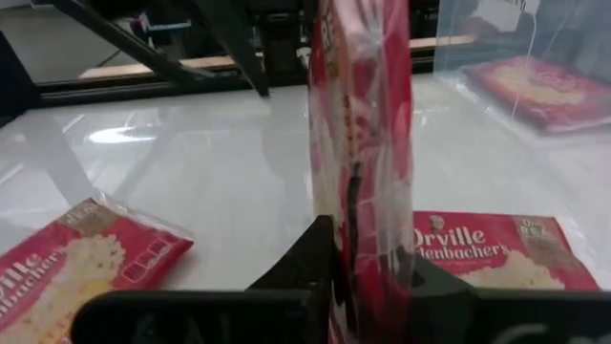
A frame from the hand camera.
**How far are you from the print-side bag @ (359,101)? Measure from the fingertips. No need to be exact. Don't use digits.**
Two inches

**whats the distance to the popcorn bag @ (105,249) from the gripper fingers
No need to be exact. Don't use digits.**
Seven inches

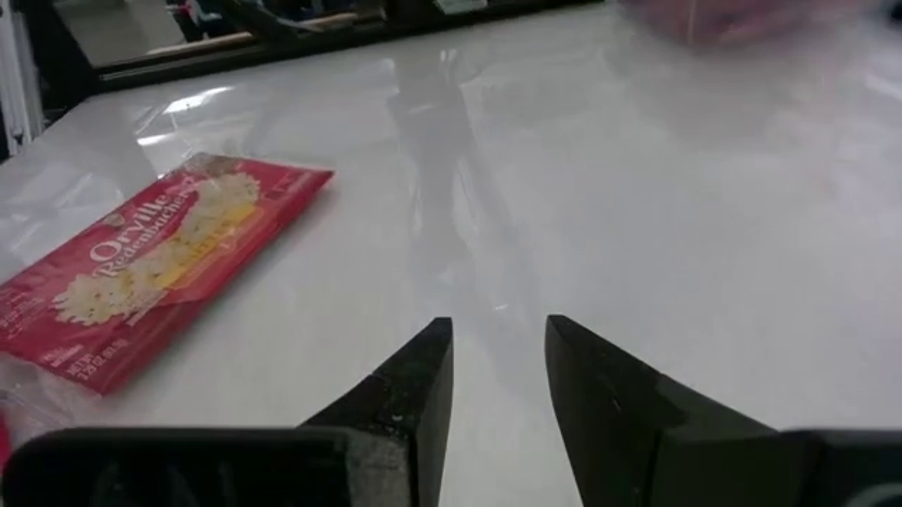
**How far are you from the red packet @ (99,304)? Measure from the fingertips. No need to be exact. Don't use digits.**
Seven inches

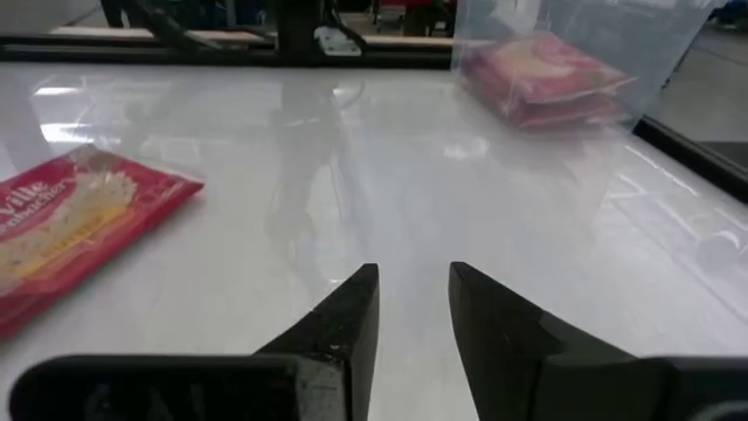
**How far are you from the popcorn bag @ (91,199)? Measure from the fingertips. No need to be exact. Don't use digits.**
Nine inches

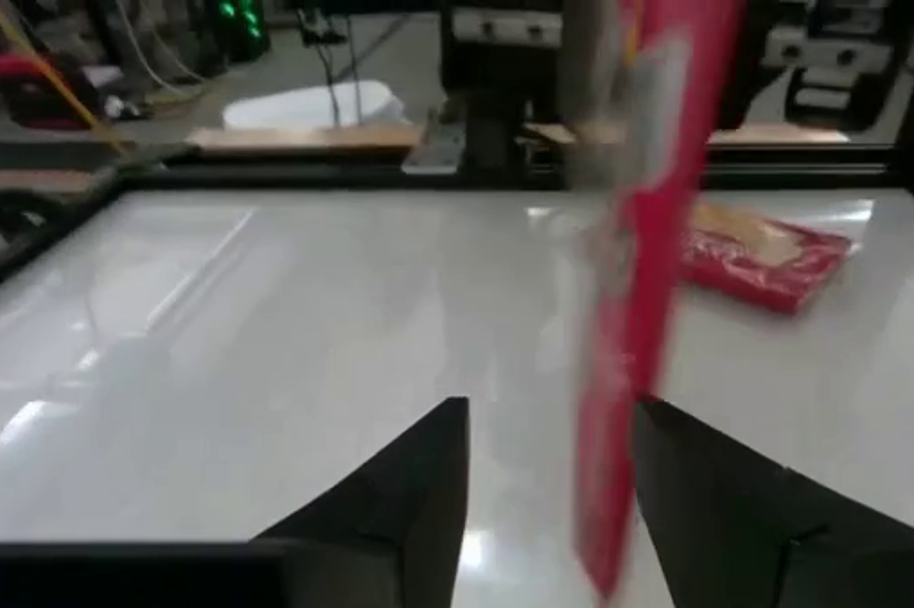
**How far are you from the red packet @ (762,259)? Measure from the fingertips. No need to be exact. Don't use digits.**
Thirteen inches

